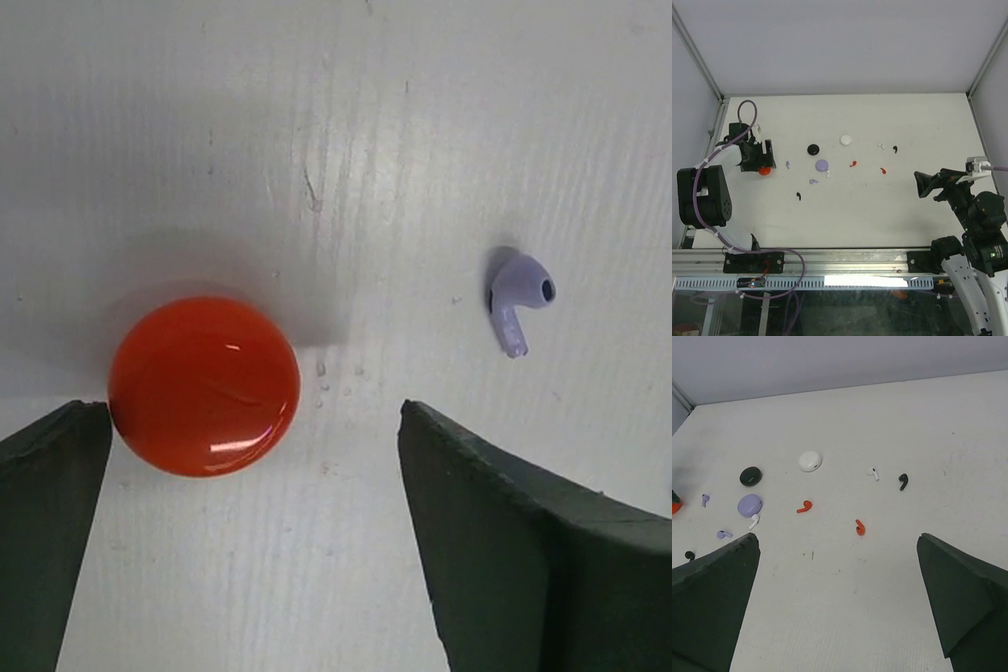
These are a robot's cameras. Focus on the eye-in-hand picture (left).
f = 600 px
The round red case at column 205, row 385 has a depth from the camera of 14.5 cm.
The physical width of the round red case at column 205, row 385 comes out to 4.8 cm.
